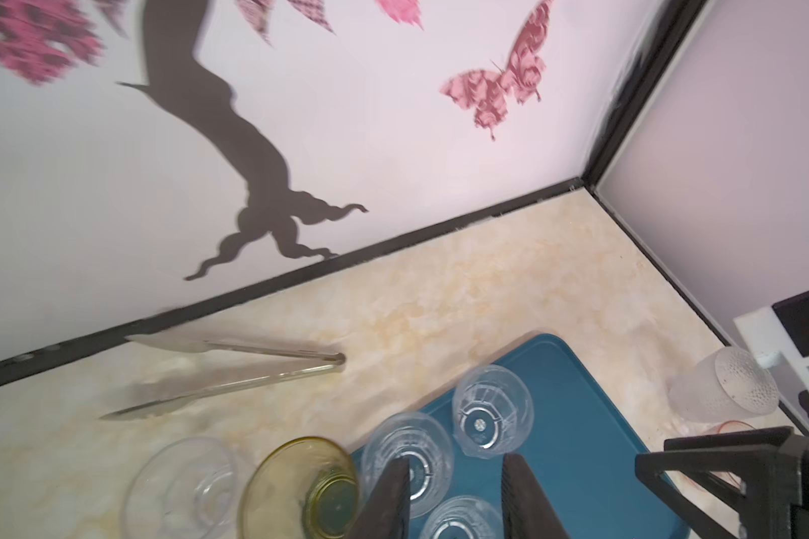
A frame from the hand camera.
Query: how much to nudge the hand left or right for the dark teal rectangular tray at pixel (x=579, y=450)
a: left 16 cm
b: right 16 cm
Result: b
Query: How far past the fingertips, in the pointing direction, is the frosted tumbler at pixel (x=727, y=389)?
a: 14 cm
b: 9 cm
c: 23 cm
d: 6 cm
Result: c
Query: Before grasping the frosted tumbler at pixel (x=727, y=389), should you move the gripper right?
a: No
b: Yes
Result: b
Query: Estimate how much forward motion is left before the fingertips come level with the dark teal rectangular tray.
a: 23 cm
b: 48 cm
Result: a
